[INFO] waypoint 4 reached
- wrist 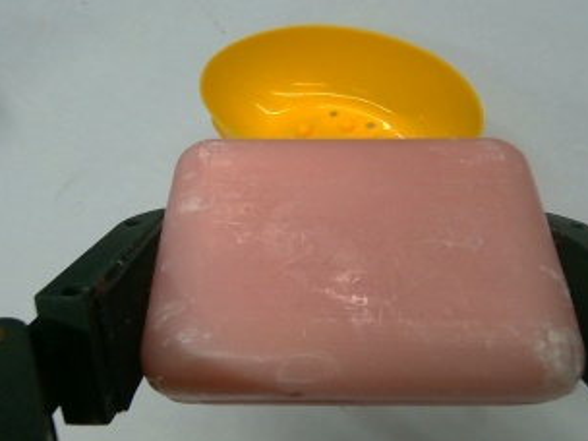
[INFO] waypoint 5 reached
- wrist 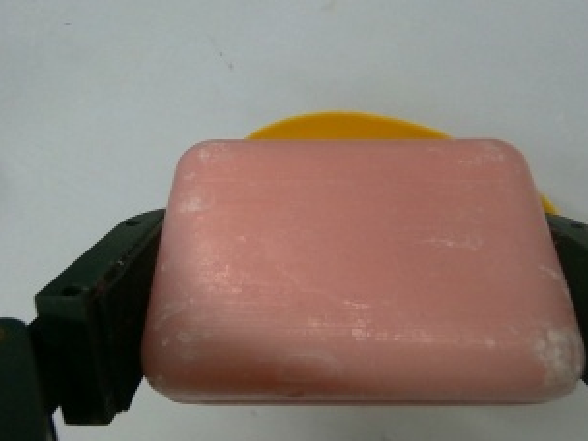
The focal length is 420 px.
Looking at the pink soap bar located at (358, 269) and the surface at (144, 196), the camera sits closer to the pink soap bar located at (358, 269).
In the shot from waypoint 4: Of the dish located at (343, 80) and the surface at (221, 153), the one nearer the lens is the surface at (221, 153).
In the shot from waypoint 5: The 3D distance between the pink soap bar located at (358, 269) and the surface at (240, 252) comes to 2.1 centimeters.
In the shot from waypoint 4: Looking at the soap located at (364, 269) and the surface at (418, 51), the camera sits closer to the soap located at (364, 269).
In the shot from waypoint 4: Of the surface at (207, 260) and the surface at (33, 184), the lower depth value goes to the surface at (207, 260).
